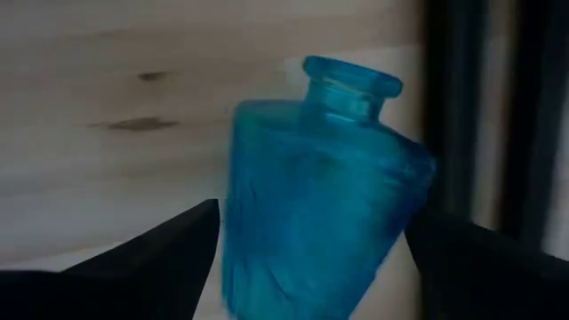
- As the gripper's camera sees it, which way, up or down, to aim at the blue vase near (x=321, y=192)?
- Up.
